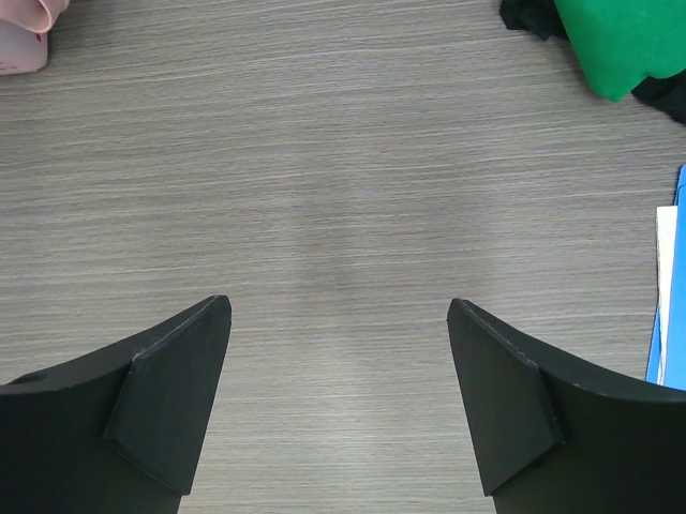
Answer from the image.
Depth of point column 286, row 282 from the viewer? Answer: 32.6 centimeters
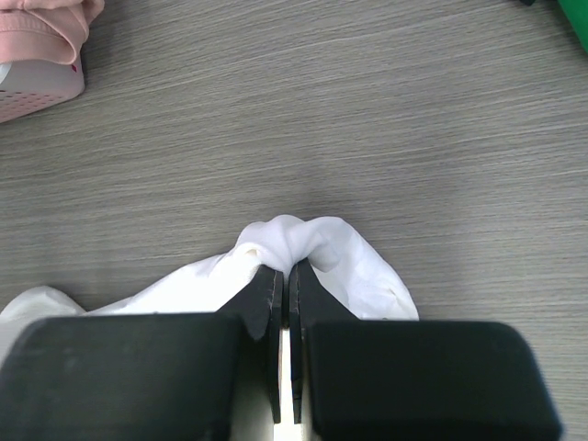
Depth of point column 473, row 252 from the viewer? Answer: 26.2 centimeters
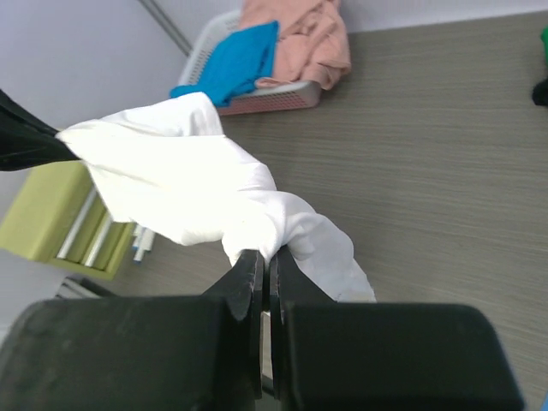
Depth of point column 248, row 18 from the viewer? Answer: 73.7 centimeters
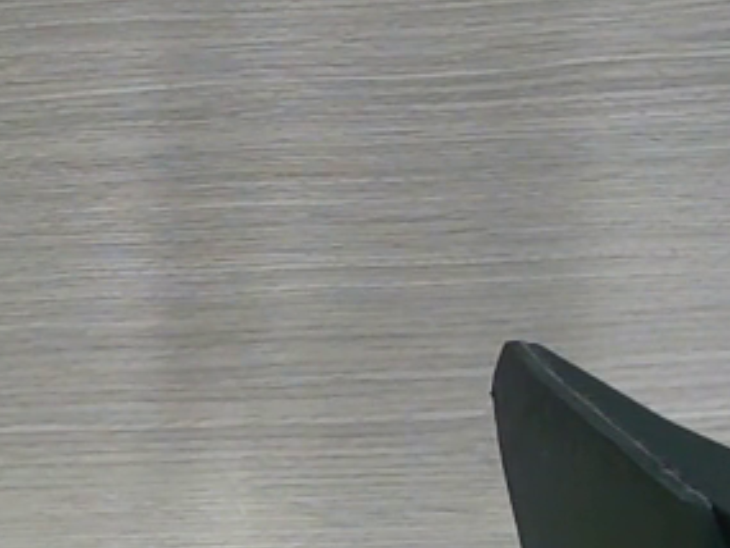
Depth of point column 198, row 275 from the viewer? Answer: 34.6 centimeters
